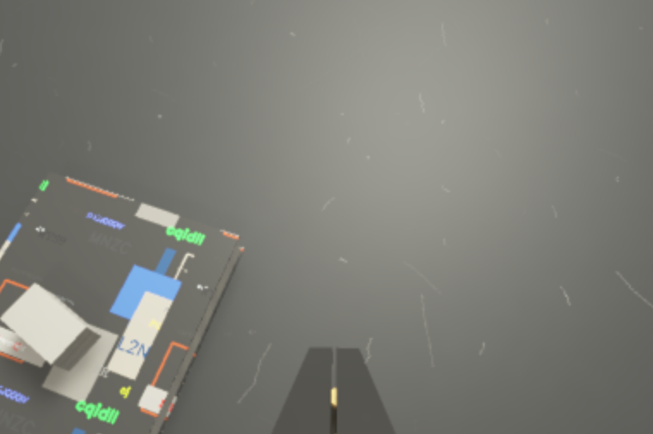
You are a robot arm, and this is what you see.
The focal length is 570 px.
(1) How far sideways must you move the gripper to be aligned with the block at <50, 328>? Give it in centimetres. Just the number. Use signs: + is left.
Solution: 15.3
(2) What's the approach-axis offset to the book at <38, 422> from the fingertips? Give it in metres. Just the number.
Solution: 0.162
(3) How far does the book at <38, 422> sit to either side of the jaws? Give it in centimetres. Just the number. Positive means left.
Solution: 16.1
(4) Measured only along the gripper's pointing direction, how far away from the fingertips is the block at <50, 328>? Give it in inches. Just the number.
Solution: 6.8
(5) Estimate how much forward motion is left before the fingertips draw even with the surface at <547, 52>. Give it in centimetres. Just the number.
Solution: 35.0
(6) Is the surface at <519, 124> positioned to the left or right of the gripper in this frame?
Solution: right
